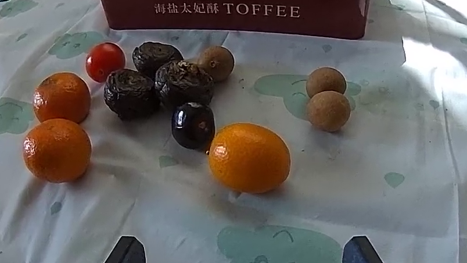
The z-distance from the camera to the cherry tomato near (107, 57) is 238 mm.
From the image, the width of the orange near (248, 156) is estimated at 40 mm.
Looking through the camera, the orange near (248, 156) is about 169 mm away.
